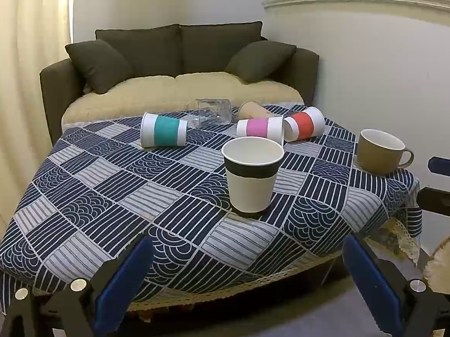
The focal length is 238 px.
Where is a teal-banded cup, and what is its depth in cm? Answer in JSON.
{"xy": [163, 130], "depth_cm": 44.1}
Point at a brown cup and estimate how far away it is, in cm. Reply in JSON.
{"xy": [250, 108], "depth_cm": 54.5}
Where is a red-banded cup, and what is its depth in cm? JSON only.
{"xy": [304, 123], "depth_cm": 51.4}
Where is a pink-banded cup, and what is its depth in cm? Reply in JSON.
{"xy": [259, 126], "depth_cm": 46.1}
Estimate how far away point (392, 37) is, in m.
0.67
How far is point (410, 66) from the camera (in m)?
0.63
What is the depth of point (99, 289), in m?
0.07
